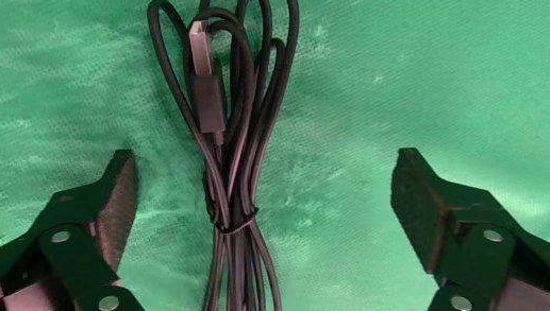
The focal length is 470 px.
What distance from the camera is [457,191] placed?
0.130m

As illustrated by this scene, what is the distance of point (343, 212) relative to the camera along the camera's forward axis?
174 millimetres

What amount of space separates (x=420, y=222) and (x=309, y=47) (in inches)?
2.48

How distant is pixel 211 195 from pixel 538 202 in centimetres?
13.9

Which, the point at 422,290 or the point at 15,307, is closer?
the point at 15,307

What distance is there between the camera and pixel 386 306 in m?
0.197

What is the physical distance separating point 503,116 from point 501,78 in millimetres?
15

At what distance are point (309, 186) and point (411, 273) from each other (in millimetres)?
64

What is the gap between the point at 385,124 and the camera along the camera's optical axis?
0.166 m

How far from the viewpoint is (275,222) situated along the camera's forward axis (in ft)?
0.550

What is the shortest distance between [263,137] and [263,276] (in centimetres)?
5.4

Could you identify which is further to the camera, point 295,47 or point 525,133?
point 525,133

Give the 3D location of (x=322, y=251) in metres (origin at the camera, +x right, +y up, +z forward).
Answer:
(0.018, -0.036, 0.178)

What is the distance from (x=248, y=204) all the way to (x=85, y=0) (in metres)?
0.079

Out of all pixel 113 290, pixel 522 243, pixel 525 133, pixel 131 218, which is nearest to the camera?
pixel 113 290

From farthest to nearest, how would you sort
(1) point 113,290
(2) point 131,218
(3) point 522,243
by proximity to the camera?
(2) point 131,218 > (3) point 522,243 > (1) point 113,290

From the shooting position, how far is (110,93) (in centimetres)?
13.6

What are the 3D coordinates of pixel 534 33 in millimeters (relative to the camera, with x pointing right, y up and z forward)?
(92, 43, 170)

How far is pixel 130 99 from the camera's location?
0.139 metres

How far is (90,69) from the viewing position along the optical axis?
132 millimetres

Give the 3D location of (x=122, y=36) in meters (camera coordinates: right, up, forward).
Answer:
(-0.045, 0.035, 0.132)

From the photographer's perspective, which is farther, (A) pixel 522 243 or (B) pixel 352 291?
(B) pixel 352 291

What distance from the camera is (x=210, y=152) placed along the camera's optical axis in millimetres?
143
